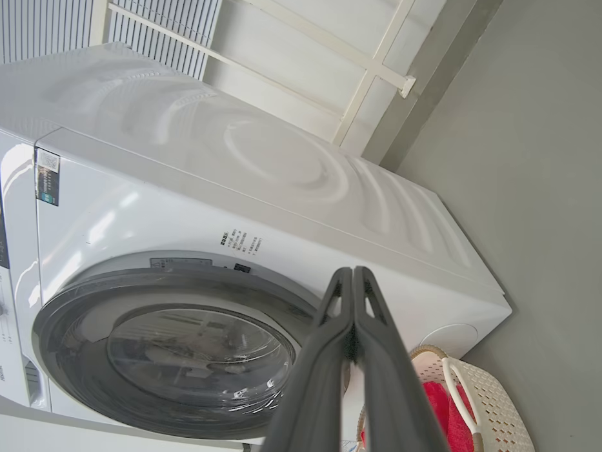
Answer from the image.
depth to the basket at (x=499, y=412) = 14.8 inches.
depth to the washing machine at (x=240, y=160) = 20.3 inches.
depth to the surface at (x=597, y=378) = 13.9 inches.
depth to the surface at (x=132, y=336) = 21.7 inches.
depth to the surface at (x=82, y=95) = 19.1 inches.
